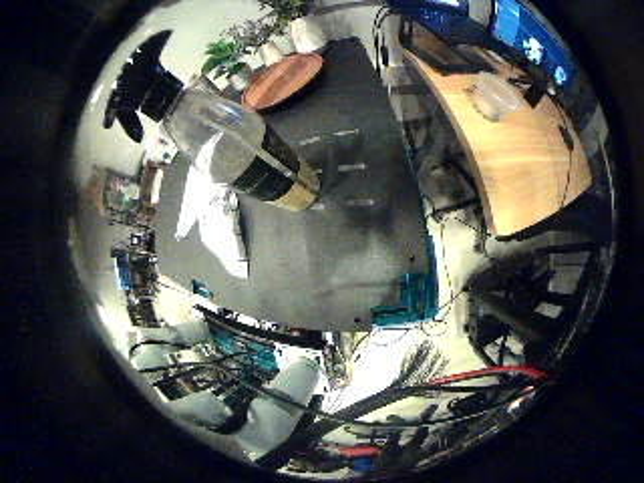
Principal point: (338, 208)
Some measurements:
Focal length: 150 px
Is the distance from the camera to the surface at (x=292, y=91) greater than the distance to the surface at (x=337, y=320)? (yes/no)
Yes.
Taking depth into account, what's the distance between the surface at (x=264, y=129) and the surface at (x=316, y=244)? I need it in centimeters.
18.7 cm.
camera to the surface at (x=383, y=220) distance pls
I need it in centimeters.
23.1 cm.
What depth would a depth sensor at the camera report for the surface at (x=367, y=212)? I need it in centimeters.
23.8 cm.
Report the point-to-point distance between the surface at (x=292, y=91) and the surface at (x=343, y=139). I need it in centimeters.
18.0 cm.
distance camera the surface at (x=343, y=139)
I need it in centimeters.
27.5 cm.
